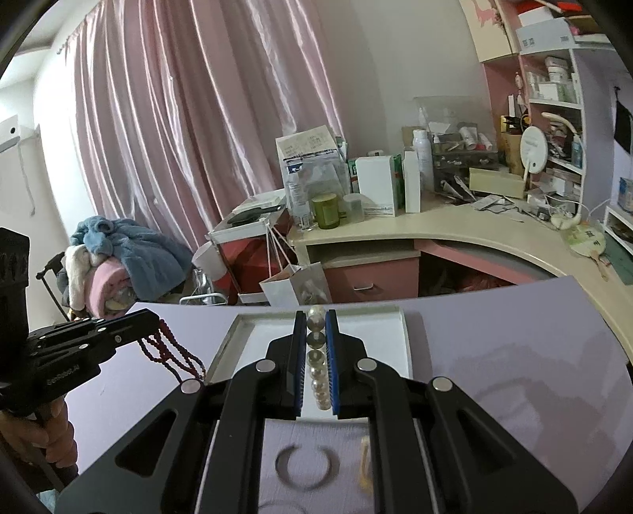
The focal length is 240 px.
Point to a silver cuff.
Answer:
(306, 468)

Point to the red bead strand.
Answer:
[170,352]

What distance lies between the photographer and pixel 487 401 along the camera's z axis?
8.22 inches

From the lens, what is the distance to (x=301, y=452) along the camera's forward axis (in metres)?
0.222

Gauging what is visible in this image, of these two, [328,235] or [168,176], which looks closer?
[328,235]

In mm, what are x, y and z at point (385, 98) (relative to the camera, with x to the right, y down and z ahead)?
(283, -649, 820)

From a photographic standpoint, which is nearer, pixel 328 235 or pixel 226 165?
pixel 328 235

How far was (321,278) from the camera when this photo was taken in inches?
29.83

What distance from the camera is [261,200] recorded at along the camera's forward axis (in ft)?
3.117

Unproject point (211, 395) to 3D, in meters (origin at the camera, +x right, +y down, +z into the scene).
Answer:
(-0.035, 0.047, 0.067)

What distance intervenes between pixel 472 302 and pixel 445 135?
0.696 metres

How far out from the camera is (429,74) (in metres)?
0.724

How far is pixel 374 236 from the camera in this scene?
678 mm

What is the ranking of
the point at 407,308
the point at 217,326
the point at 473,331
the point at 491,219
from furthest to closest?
the point at 491,219 > the point at 217,326 > the point at 407,308 > the point at 473,331

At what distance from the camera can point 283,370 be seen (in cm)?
7.8

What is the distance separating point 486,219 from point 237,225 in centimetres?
77.8

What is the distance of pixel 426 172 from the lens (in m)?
0.809

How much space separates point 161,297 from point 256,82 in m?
1.103

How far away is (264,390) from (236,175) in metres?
1.114
